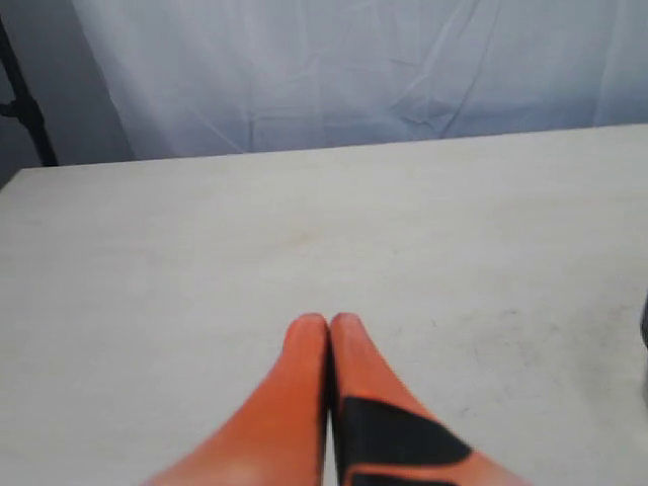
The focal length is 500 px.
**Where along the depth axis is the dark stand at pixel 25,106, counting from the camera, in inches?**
27.7 inches.

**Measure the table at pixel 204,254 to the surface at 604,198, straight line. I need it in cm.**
I'd say 43.1 centimetres.

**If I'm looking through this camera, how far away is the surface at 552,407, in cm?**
It's 34.7 centimetres away.

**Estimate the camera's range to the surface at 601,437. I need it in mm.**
Roughly 327 millimetres.

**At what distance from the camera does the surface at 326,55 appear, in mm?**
Approximately 678 millimetres.

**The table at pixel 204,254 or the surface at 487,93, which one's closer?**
Closer: the table at pixel 204,254

